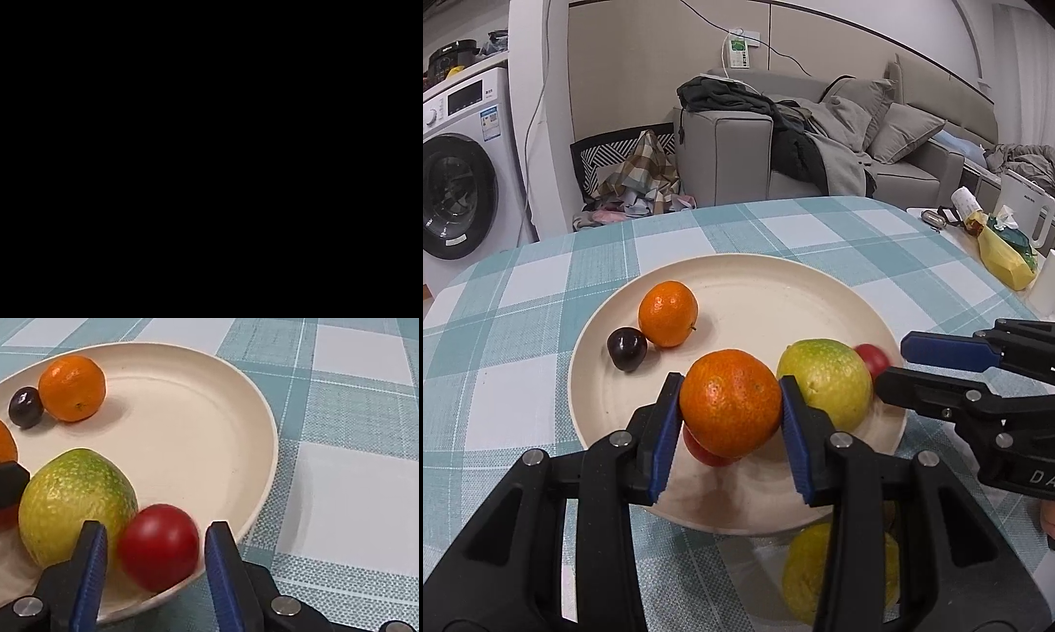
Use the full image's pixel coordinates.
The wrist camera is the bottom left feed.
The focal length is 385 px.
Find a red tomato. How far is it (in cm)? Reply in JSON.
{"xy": [157, 554], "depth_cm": 11.3}
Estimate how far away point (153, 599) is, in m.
0.122
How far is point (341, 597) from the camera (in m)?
0.135
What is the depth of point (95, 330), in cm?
35.5
